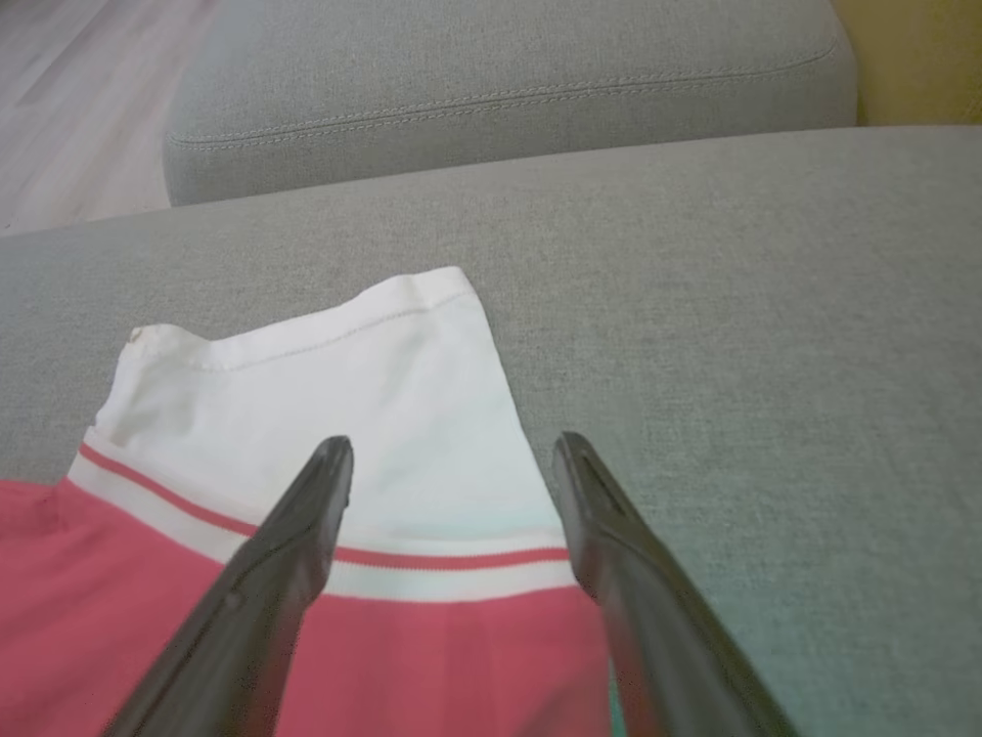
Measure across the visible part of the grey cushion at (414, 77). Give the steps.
Physical span: about 50.9 cm
Edges: (171, 106), (840, 27)
Apparent span = sqrt((840 - 171)^2 + (106 - 27)^2) = 674 px
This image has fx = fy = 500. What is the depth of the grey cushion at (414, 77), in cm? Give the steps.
Distance = focal length * physical span / apparent span = 500 * 50.9 / 674 = 37.8 cm
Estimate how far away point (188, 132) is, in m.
0.391
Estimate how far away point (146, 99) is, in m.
1.164
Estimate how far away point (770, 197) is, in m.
0.208
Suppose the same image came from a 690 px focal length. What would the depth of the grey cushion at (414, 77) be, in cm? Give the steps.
Distance = focal length * physical span / apparent span = 690 * 50.9 / 674 = 52.1 cm
